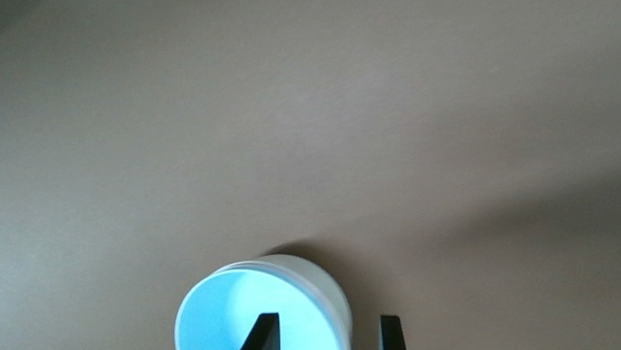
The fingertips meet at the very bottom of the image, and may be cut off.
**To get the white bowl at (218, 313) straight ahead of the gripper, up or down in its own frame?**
down

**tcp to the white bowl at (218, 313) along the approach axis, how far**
14.1 cm

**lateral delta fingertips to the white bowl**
8.9 cm to the left

